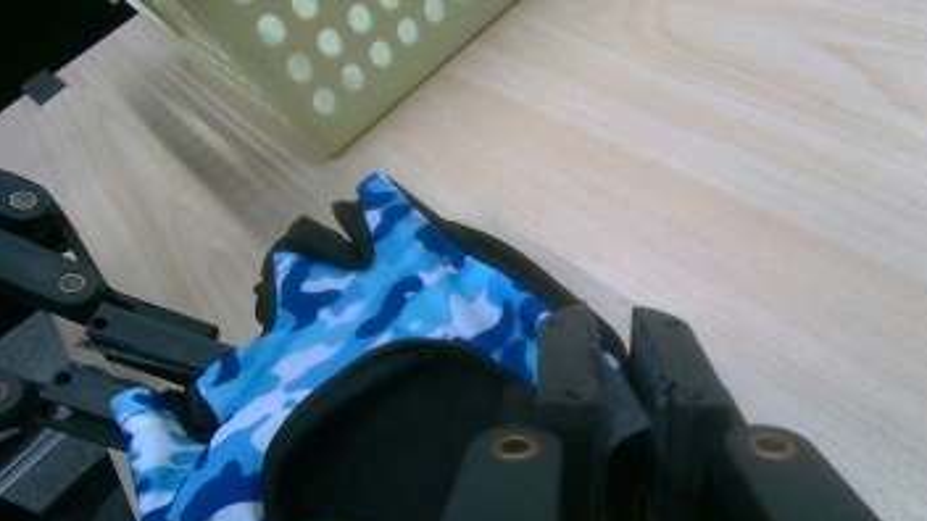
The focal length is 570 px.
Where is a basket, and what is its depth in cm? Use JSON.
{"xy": [325, 59], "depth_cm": 21.3}
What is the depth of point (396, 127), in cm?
23.7
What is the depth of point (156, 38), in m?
0.363
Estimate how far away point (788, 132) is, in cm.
17.6
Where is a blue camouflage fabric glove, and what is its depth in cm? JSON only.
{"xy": [401, 290], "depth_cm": 10.7}
